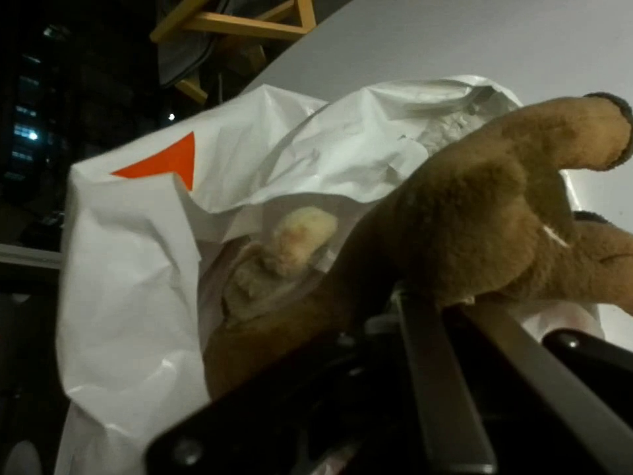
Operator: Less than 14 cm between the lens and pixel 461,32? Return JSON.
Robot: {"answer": false}
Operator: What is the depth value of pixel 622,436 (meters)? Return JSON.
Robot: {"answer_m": 0.076}
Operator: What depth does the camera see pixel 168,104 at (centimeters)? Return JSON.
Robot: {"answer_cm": 214.7}
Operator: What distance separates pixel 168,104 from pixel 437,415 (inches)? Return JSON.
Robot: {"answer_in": 88.7}
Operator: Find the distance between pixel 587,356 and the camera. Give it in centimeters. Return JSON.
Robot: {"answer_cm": 11.2}
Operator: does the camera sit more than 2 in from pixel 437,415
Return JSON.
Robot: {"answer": true}
